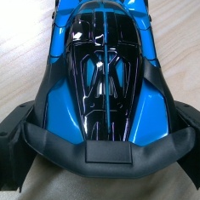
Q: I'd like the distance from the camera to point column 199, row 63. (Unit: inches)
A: ~5.5 in
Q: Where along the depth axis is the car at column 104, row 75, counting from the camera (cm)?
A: ~7.8 cm
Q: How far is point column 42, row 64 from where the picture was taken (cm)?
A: ~12.9 cm
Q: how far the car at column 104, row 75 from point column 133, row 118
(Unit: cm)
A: ~2.1 cm
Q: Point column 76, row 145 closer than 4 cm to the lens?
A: nope
